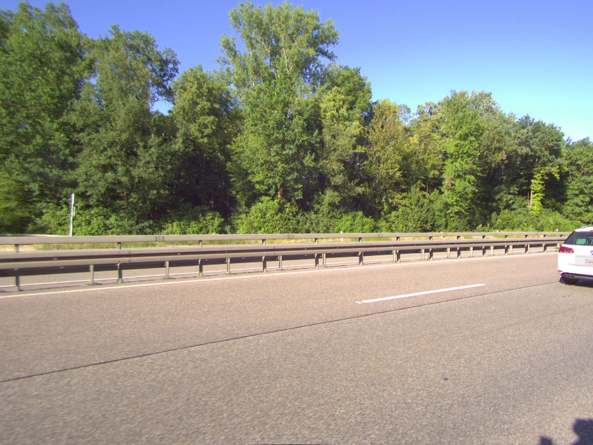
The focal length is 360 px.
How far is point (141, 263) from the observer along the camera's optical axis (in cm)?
1081

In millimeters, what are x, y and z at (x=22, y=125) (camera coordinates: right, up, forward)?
(-21407, 7296, 28309)

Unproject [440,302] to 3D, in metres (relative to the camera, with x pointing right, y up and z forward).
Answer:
(2.61, -1.40, 6.66)

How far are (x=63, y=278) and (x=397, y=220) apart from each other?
3629 centimetres

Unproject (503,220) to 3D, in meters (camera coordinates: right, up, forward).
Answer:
(29.62, 0.24, 52.52)

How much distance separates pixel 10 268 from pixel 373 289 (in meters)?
7.58

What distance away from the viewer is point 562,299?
7189 millimetres

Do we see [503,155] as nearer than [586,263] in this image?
No

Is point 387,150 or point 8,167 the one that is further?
point 387,150

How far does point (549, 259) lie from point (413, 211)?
35.8 metres

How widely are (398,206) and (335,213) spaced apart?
29.0 ft

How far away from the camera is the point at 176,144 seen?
2996 centimetres

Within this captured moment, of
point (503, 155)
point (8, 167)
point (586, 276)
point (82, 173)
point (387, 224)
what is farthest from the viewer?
point (503, 155)

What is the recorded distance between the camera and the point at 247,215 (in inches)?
1373

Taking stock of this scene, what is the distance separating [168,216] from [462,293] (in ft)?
104

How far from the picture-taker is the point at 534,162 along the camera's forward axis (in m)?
59.7

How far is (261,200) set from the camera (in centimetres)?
3533

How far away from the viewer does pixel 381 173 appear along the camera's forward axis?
42160 mm

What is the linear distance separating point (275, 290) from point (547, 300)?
5267 mm

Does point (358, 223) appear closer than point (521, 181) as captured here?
Yes

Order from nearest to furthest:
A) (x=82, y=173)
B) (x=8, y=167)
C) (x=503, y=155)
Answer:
(x=82, y=173), (x=8, y=167), (x=503, y=155)

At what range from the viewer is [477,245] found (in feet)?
68.4

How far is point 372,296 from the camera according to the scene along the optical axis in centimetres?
709
